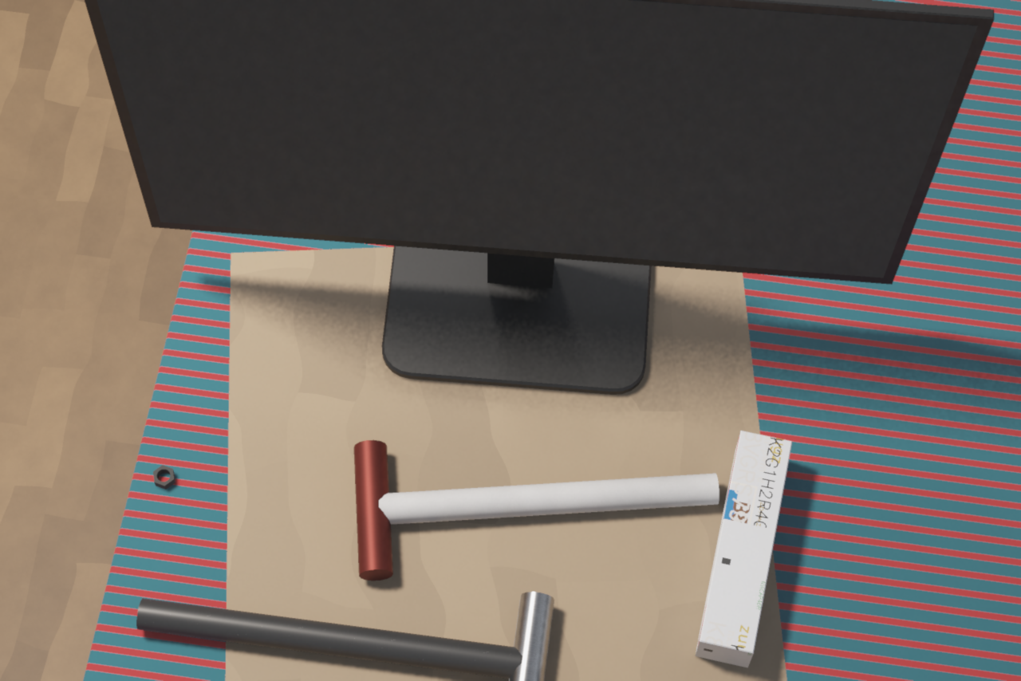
Operator: What's the distance between the nut at pixel [161, 471] and the hammer at pixel [497, 502]? A rough figure will do.
Robot: Approx. 0.3 m
Operator: Tell me the distance from the camera to the hammer at pixel [497, 502]. A rough figure will do.
Robot: Approx. 1.6 m
Operator: What's the as-the-crow-flies distance from pixel [411, 415] to the box at pixel [743, 549]? A rough figure will do.
Robot: Approx. 0.3 m
Operator: how far away is the monitor at pixel [544, 151] from the camera in this shot
A rough figure will do.
Robot: Approx. 1.5 m
Operator: How far into the scene is the box at pixel [743, 549], counting from the camera? A rough figure will do.
Robot: Approx. 1.6 m
